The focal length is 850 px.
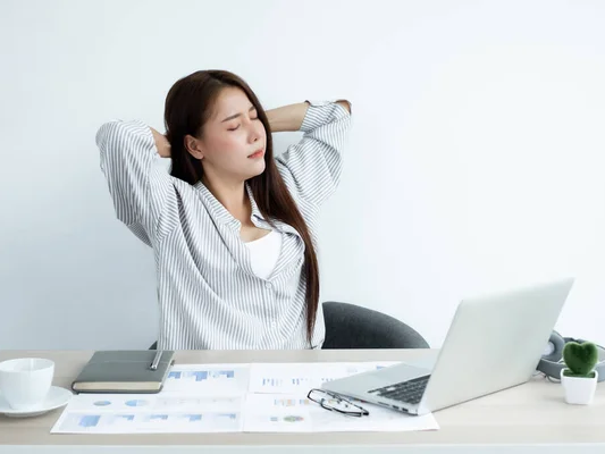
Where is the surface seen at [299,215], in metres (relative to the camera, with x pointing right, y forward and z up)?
(-0.01, 2.40, 0.03)

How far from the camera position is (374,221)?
107 inches

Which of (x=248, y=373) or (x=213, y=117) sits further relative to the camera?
(x=213, y=117)

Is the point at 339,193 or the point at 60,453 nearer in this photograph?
the point at 60,453

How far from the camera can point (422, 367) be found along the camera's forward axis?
1712mm

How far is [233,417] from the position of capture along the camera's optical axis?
1.44 meters

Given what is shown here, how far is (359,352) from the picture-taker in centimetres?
187

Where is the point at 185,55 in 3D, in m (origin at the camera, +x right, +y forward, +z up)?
(-0.36, 2.60, 0.53)

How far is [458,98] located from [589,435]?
1523mm

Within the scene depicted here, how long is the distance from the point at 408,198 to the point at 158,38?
3.03ft

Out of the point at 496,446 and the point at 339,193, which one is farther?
the point at 339,193

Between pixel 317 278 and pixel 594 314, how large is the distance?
1037 mm

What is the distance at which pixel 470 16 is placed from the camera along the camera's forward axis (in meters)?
2.66

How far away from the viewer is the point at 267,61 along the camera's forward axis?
8.62 feet

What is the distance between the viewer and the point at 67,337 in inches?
108

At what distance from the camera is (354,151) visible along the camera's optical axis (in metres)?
2.69

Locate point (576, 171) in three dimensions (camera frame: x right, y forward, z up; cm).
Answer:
(88, 273, 18)

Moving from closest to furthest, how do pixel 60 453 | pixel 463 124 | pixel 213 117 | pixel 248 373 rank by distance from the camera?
pixel 60 453, pixel 248 373, pixel 213 117, pixel 463 124

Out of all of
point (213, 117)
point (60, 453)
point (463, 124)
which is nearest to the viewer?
point (60, 453)

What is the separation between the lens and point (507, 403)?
1.52 m

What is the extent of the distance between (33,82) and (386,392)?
1.62 metres

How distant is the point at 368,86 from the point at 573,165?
71 centimetres

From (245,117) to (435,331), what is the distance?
100 cm
